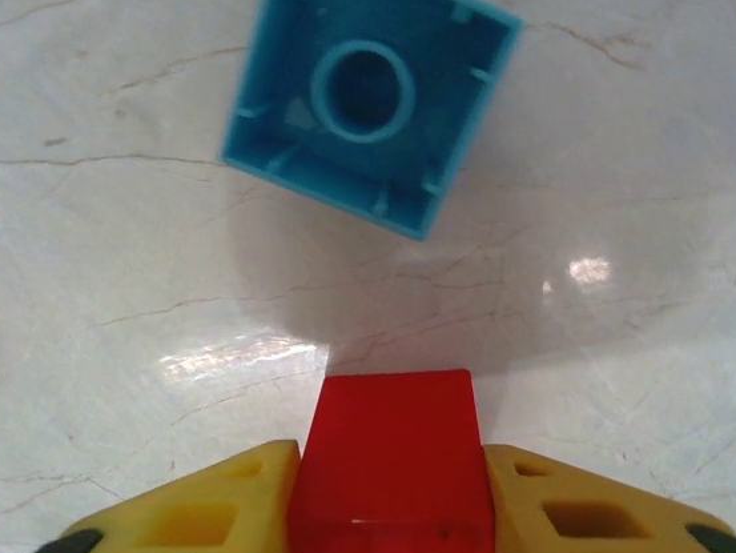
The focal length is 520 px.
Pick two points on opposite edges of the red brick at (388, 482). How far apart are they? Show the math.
Real size ≈ 2.9 cm
Edges: (296, 482), (489, 482)
Size in the image = 489 − 296 = 193 px
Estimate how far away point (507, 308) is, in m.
0.105
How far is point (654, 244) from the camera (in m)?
0.098
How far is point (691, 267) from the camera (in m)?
0.099
